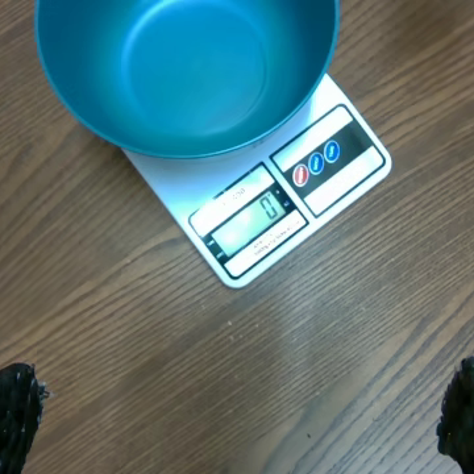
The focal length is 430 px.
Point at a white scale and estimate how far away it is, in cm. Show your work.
Pixel: (252, 198)
Edge pixels: (179, 223), (345, 97)
Apparent size = sqrt((345 - 179)^2 + (223 - 97)^2) = 208 px
Real size ≈ 15.0 cm
Depth = focal length * real size / apparent size = 430 * 15.0 / 208 = 31.0 cm
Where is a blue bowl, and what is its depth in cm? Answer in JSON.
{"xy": [182, 74], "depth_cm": 29.7}
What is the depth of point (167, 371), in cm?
30.7
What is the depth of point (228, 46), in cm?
29.8
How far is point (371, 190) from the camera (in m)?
0.32
